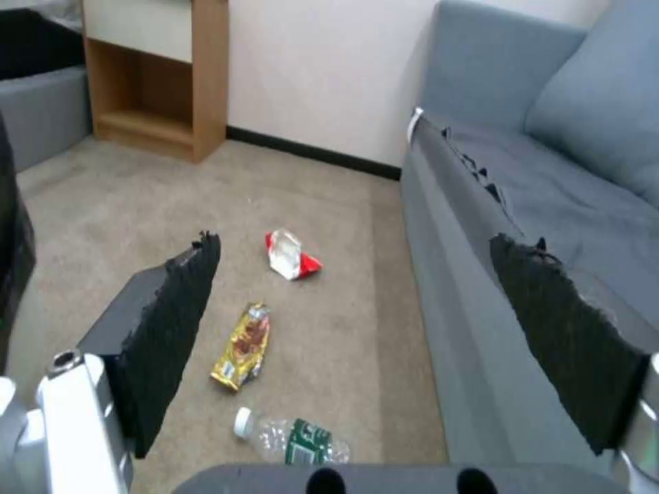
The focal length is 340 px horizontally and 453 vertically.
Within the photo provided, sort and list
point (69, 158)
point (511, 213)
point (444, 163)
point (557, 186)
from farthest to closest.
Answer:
1. point (69, 158)
2. point (444, 163)
3. point (557, 186)
4. point (511, 213)

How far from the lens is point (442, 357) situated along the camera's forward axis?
61.5 cm

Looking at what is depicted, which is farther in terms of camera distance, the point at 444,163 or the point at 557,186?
the point at 444,163

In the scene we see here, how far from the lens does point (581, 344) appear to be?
8.5 centimetres

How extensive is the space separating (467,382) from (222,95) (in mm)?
1310

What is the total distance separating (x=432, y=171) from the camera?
0.852 meters

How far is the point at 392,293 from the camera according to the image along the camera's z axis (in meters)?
0.890

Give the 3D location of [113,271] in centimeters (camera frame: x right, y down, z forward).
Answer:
(-49.0, 4.0, 75.0)

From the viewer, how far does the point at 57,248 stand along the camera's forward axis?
2.519 ft

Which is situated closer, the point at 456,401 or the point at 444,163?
the point at 456,401

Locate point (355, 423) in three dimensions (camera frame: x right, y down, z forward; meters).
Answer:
(0.044, 0.230, 0.581)

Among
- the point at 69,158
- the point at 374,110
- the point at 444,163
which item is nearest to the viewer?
the point at 444,163

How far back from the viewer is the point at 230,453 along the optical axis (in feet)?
1.652

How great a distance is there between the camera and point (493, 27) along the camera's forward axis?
1.197m

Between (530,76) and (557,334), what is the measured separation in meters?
1.381

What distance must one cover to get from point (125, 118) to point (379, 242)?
1.056m

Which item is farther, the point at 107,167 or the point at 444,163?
the point at 107,167

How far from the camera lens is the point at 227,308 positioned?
2.401 ft

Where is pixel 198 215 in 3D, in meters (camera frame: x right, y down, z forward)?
(-0.399, -0.074, 1.002)

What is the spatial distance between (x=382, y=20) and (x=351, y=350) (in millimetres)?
1071

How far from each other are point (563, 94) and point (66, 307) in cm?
137.1

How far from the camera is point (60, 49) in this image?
1124 mm

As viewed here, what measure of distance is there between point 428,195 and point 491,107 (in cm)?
60.7
